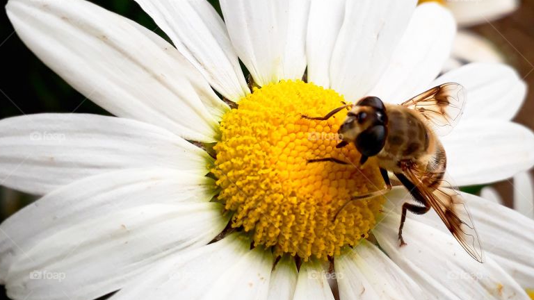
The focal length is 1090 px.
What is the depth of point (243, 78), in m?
0.118
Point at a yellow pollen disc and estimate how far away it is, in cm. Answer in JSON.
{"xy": [288, 175], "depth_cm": 11.1}
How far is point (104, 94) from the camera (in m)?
0.105
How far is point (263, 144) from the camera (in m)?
0.112
